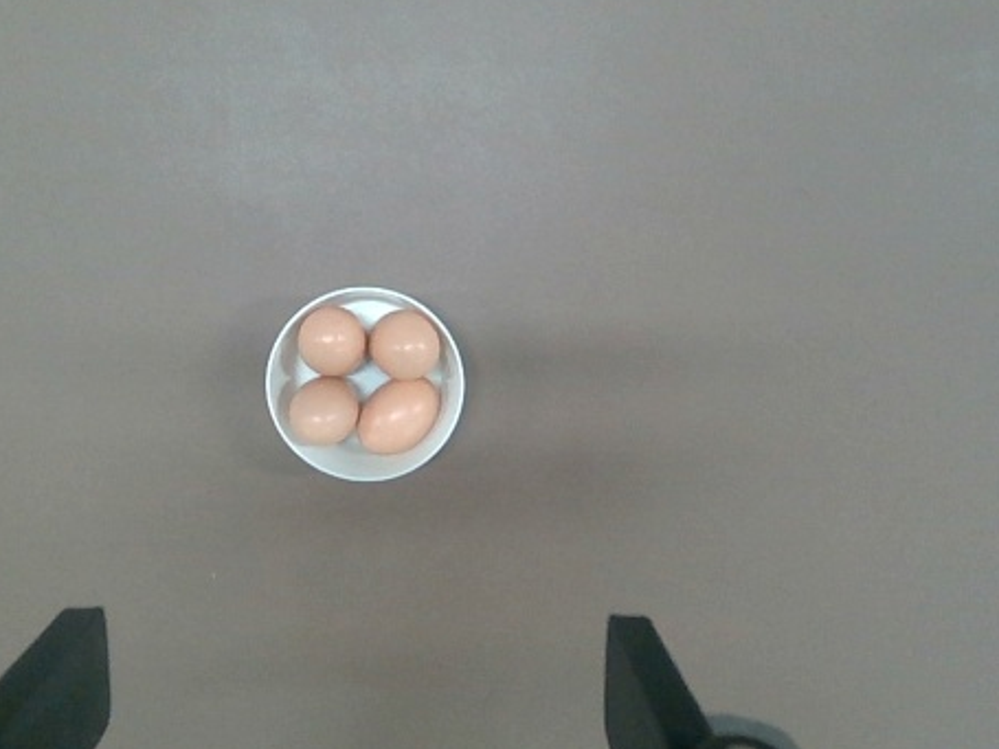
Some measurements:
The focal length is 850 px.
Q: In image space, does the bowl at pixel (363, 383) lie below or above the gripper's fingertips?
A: above
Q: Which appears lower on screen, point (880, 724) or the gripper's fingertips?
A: point (880, 724)
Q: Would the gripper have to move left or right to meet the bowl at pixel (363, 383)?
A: left
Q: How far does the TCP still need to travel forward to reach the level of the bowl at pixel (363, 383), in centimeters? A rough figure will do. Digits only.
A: 38
